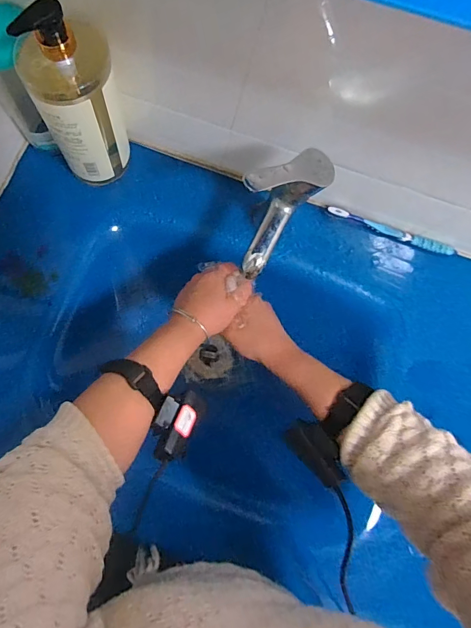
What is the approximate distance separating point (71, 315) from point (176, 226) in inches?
8.22

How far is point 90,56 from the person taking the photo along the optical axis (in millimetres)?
341

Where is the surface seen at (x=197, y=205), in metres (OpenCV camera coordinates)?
(-0.061, -0.172, 0.563)

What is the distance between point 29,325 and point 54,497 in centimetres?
32.7

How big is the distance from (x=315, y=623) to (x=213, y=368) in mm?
402

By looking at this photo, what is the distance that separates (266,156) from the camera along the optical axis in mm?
497

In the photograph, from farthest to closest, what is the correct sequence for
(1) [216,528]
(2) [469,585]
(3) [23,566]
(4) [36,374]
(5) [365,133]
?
(1) [216,528] → (4) [36,374] → (5) [365,133] → (2) [469,585] → (3) [23,566]

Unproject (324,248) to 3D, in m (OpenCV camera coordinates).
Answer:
(0.121, -0.106, 0.587)

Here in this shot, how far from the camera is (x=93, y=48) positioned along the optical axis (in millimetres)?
337

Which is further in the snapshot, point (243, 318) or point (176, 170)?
point (176, 170)

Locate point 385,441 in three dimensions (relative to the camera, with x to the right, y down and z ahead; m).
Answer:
(0.126, 0.106, 0.399)

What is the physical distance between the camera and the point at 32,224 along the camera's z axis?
51.6cm

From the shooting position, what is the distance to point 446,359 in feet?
2.02

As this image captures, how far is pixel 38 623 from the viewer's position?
0.666 feet

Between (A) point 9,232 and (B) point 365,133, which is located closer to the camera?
(B) point 365,133

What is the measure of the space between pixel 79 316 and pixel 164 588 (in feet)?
1.25

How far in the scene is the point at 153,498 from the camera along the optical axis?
576 millimetres

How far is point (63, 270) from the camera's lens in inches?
21.12

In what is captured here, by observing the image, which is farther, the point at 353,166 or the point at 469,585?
the point at 353,166

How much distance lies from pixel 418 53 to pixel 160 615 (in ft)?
1.42

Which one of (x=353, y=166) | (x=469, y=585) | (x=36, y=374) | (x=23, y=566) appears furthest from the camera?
(x=36, y=374)

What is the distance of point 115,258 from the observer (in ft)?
1.85

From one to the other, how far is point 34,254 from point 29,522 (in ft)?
1.28
